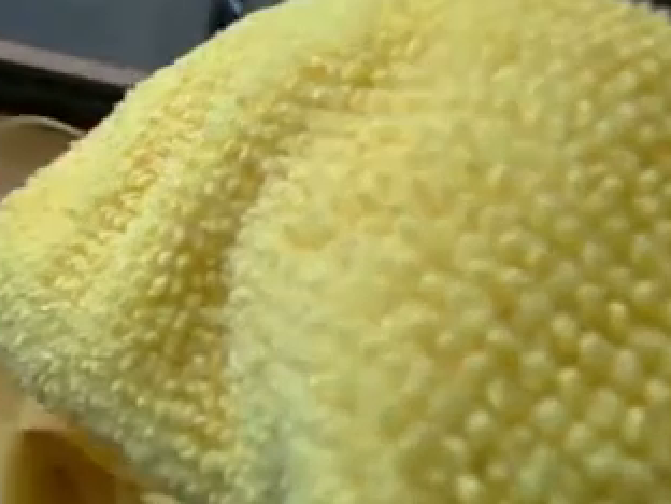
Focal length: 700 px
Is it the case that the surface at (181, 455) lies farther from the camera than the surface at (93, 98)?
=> no
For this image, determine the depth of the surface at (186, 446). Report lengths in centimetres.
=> 7.7 cm
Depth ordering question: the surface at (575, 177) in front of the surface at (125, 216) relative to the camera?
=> yes
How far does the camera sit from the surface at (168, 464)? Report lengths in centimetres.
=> 7.8 cm
